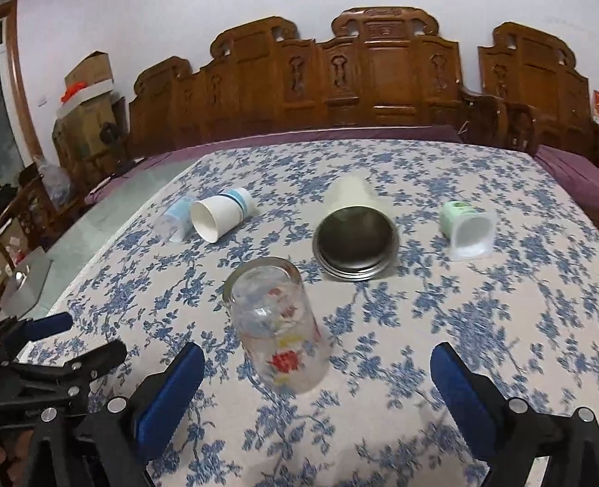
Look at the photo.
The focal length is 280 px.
Estimate depth: the spot at [255, 240]. [meters] No need to be exact. -> Around 0.41 m.
The spot at [356, 305] vs the spot at [352, 421]: is the first one nearer the camera? -> Nope.
Does the spot at [289, 250] lie beyond 0.2 m of the camera? -> Yep.
